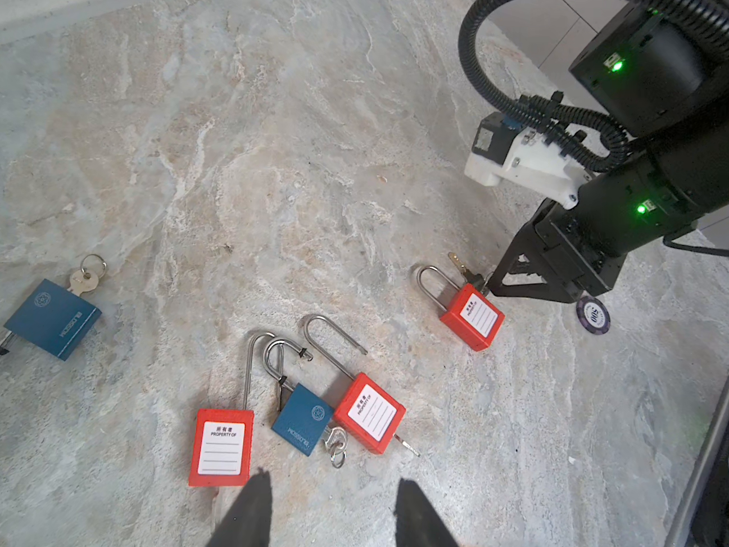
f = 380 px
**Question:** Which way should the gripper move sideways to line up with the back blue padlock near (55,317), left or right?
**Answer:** left

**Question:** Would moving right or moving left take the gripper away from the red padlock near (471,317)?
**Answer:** left

